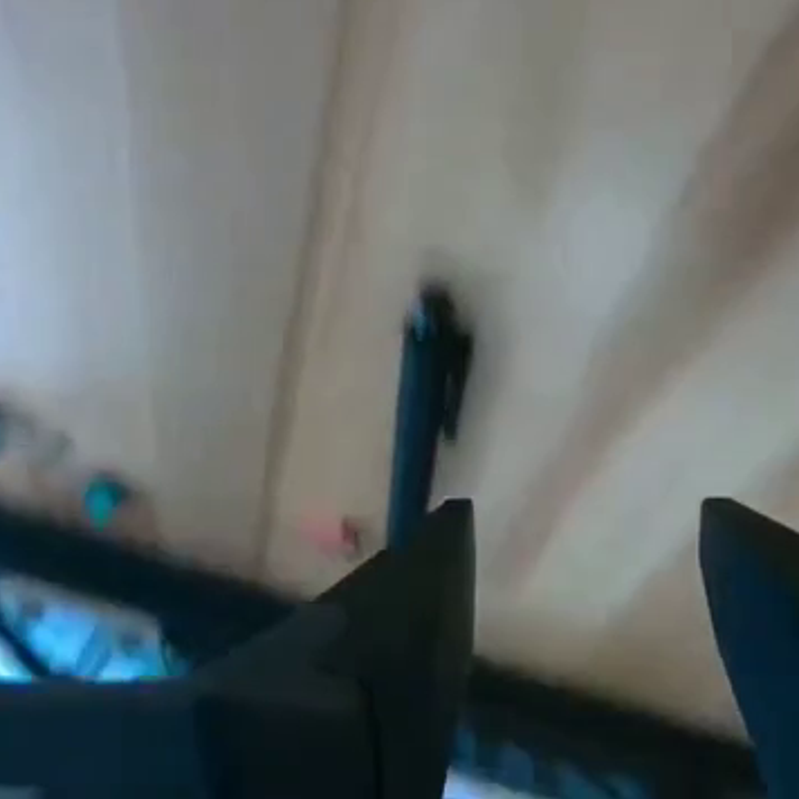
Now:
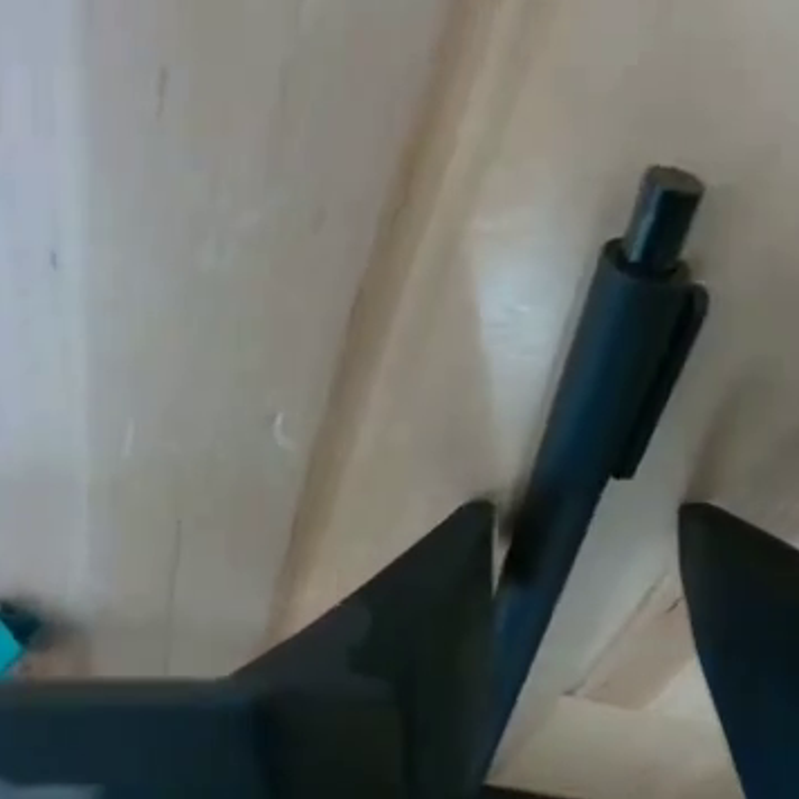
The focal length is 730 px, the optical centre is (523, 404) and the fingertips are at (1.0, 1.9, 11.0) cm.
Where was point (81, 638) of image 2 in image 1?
[149, 500]
